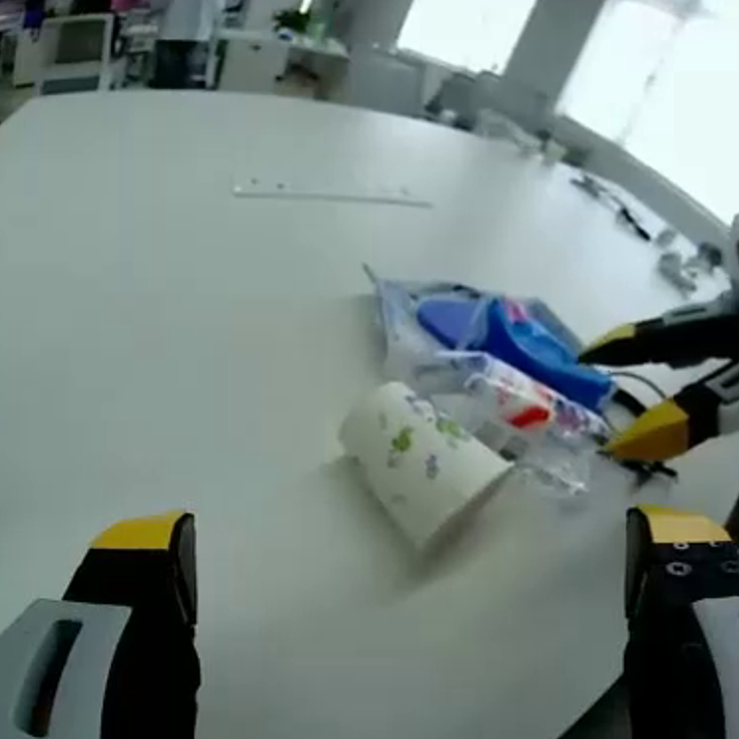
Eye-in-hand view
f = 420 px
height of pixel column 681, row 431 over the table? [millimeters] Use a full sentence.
Measured up from the table, pixel column 681, row 431 is at 119 mm.
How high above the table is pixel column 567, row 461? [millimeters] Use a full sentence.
Relative to the table, the height of pixel column 567, row 461 is 26 mm.
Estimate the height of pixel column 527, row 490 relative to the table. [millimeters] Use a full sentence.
Measured up from the table, pixel column 527, row 490 is at 0 mm.
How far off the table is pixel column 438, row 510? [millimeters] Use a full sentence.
Relative to the table, the height of pixel column 438, row 510 is 52 mm.
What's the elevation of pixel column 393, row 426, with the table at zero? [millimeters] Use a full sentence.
Relative to the table, the height of pixel column 393, row 426 is 51 mm.
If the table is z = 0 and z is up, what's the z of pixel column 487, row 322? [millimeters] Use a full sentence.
Relative to the table, the height of pixel column 487, row 322 is 41 mm.
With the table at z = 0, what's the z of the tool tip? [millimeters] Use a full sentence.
The fingertips are 103 mm off the table.
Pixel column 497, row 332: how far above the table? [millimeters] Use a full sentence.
Pixel column 497, row 332 is 39 mm above the table.
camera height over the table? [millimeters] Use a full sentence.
The lens's height over the table is 217 mm.
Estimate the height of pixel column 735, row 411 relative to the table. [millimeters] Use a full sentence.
Measured up from the table, pixel column 735, row 411 is at 143 mm.
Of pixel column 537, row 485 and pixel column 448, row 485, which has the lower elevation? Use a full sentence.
The one that's lower is pixel column 537, row 485.
